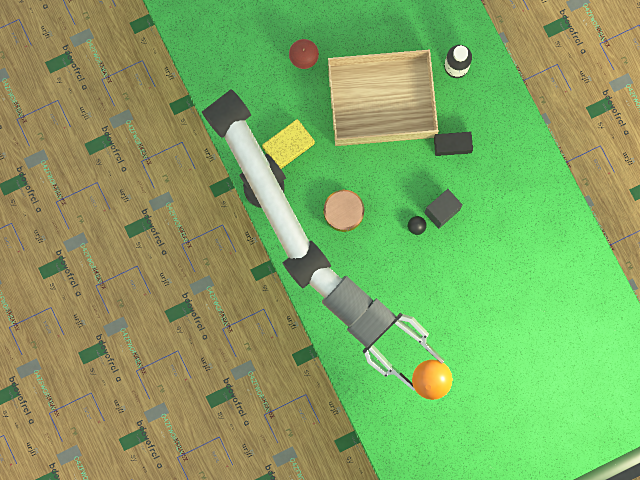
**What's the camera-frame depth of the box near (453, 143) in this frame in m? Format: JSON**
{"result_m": 3.65}

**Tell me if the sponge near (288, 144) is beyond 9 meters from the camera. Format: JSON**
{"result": false}

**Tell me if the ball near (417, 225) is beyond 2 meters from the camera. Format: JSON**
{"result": true}

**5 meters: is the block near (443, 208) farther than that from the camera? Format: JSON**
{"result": false}

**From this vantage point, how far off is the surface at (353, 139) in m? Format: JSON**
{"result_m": 3.64}

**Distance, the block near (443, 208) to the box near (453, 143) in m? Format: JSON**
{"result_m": 0.15}

